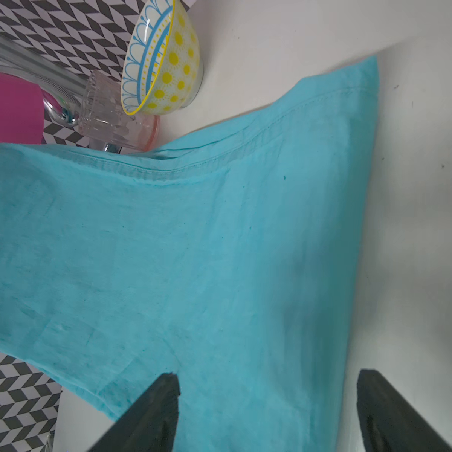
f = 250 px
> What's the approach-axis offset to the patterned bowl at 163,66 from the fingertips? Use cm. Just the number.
20.9
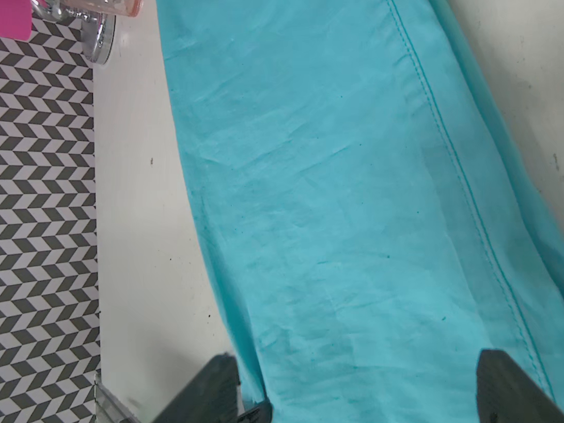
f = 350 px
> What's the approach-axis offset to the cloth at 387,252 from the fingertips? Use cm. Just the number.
6.3
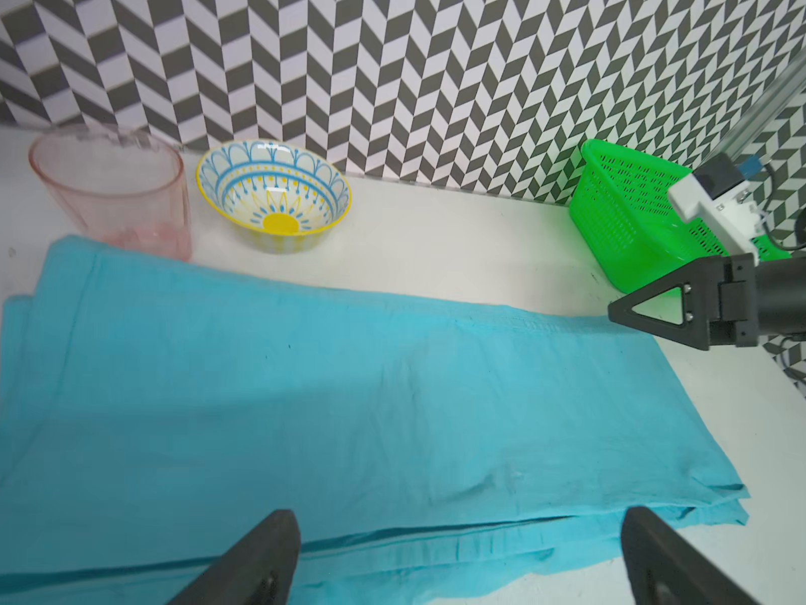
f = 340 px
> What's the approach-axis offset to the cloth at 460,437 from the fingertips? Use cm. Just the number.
14.9
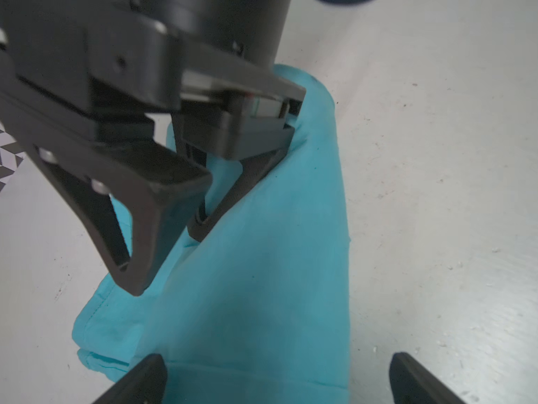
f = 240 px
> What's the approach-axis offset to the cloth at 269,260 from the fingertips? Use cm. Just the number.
2.8
